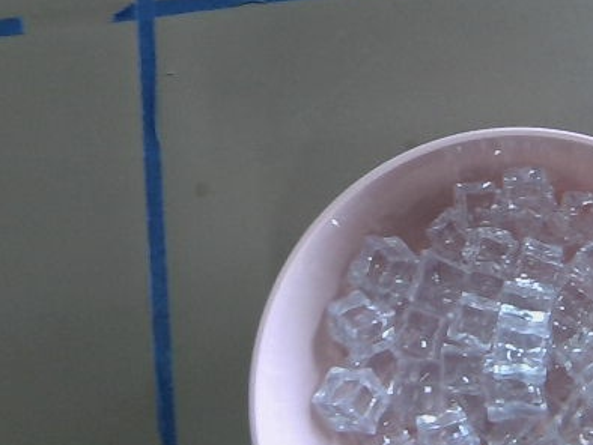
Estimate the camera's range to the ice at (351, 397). approximately 12.2 in
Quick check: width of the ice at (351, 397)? approximately 1.3 in
